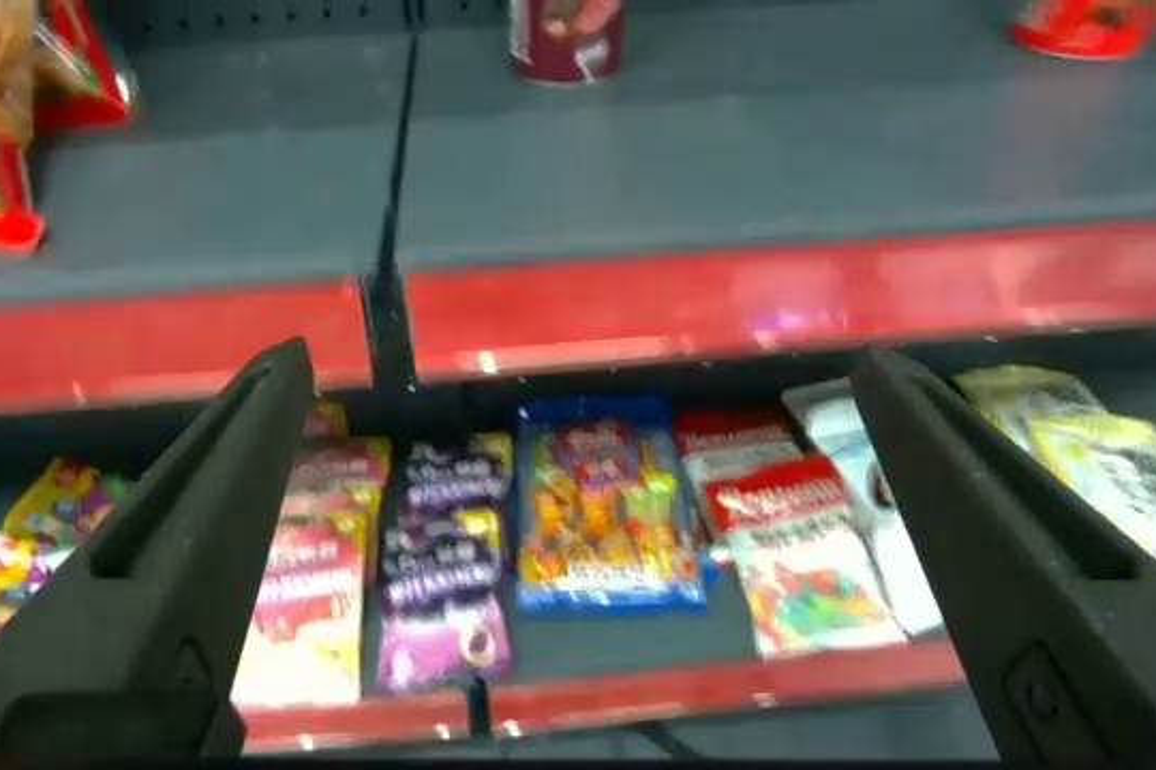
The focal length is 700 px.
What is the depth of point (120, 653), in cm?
6.8
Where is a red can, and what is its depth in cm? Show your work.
Pixel: (566, 54)
Endpoints: (510, 42), (621, 42)
Size in the image = 621 - 510 = 111 px
True size ≈ 6.4 cm
Depth = focal length * true size / size in the image = 700 * 6.4 / 111 = 40.4 cm
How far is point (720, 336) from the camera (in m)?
0.28
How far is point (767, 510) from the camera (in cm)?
62.5
